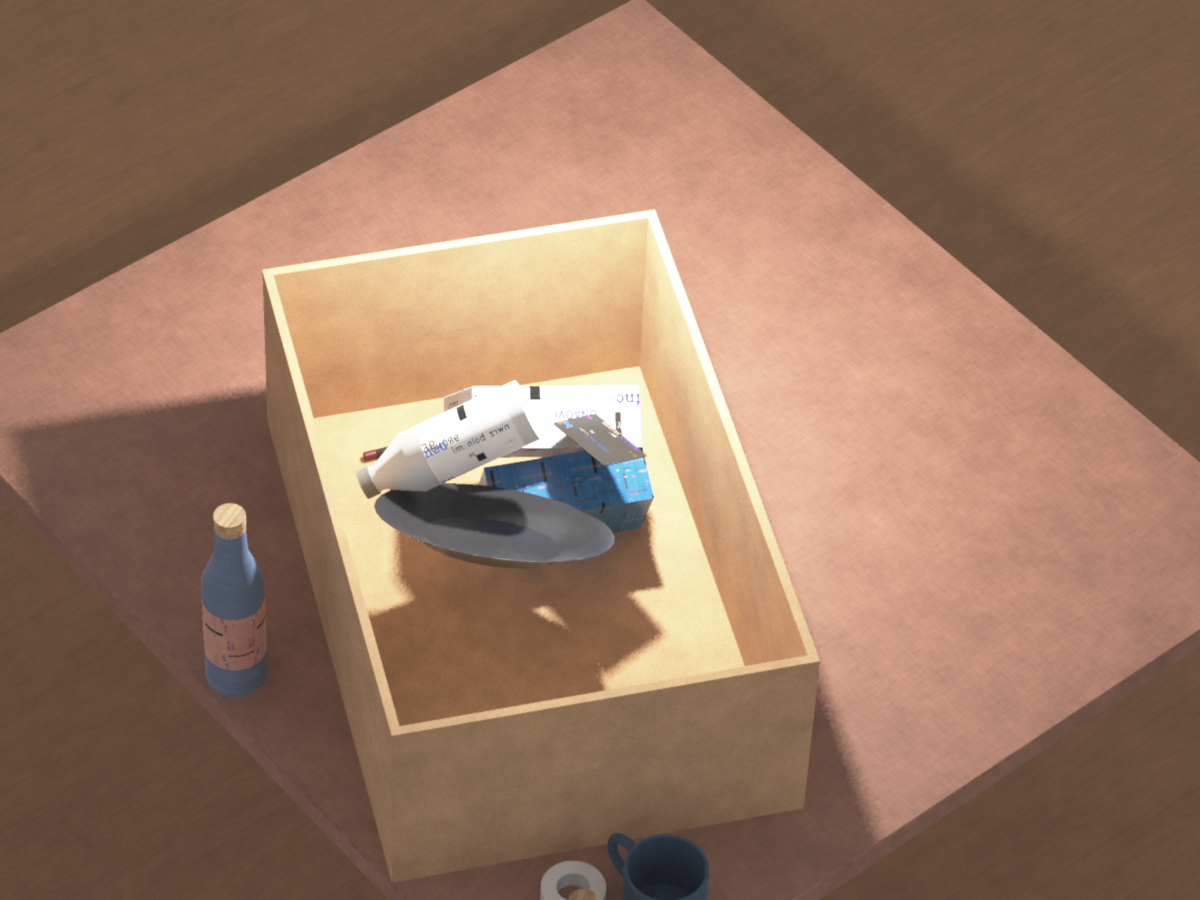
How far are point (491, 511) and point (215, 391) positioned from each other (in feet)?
1.31

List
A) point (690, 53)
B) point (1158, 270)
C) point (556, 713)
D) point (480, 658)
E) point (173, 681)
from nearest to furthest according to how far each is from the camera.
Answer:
point (556, 713)
point (480, 658)
point (690, 53)
point (173, 681)
point (1158, 270)

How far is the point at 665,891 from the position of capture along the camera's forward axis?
403.9 cm

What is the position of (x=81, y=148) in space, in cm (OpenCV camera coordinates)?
(-69.3, -40.3, 578.5)

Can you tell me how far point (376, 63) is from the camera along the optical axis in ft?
19.41

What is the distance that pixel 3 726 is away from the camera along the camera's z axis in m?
5.12

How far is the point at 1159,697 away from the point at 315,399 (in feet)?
4.27

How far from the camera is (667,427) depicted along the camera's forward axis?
173.41 inches

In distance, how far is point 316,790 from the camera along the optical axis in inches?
161.83

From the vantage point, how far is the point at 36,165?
5760 millimetres

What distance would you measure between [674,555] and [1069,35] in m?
1.91

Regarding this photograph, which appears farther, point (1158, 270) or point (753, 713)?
point (1158, 270)

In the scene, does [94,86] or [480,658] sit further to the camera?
[94,86]

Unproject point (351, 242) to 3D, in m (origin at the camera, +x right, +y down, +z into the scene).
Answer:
(-0.265, -0.221, 4.606)

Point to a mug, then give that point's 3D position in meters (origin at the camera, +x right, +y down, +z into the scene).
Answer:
(660, 868), at (0.056, 0.390, 4.027)

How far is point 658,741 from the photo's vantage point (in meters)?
3.98

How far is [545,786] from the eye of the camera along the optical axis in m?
3.99

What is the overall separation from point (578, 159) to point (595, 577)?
60.1 cm

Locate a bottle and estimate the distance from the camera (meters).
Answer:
[454, 443], 4.141 meters
